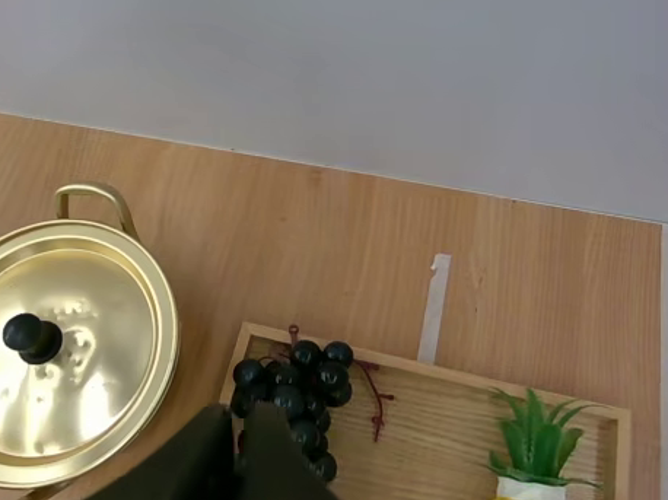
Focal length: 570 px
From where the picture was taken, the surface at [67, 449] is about 31.9 cm away.
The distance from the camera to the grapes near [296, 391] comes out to 33.4 cm.
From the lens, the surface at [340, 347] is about 36.6 cm away.
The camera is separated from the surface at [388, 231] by 44.9 cm.
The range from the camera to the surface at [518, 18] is 30.2 cm.
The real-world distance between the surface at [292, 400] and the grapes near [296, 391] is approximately 0.6 cm.
